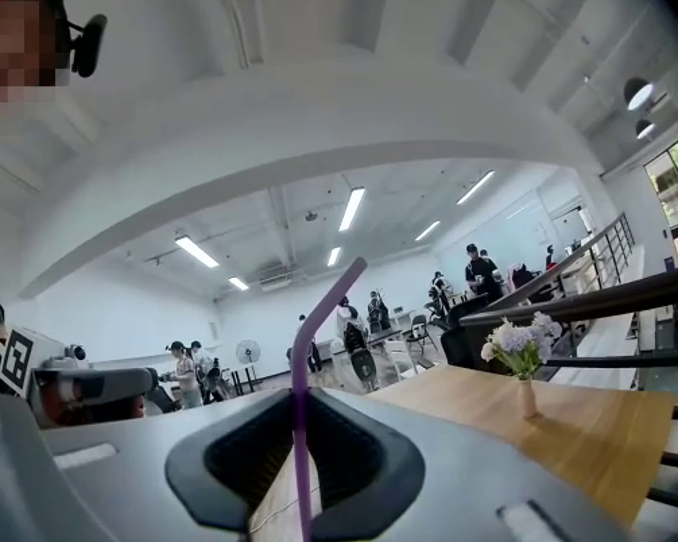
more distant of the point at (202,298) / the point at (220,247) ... The point at (202,298)
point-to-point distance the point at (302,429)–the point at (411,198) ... 6.14 m
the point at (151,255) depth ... 2.78 m
